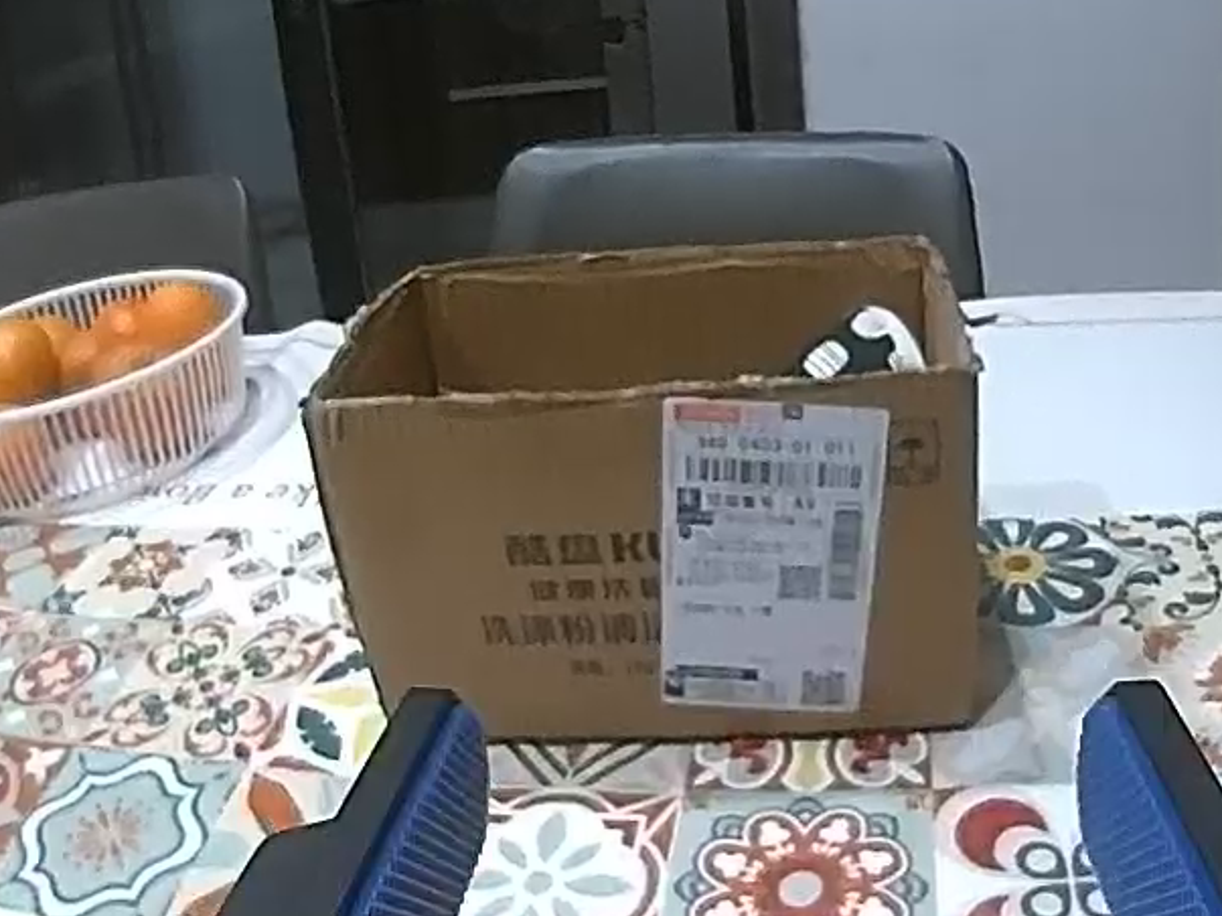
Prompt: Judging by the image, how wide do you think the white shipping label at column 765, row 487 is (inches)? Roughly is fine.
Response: Close to 3 in.

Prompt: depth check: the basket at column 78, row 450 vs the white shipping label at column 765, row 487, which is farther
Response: The basket is more distant.

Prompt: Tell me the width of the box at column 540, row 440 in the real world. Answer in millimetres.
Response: I'd put it at 226 mm.

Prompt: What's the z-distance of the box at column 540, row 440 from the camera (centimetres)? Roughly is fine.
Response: Roughly 41 cm.

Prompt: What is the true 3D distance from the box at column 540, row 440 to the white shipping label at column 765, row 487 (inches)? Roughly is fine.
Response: About 3 in, straight-line.

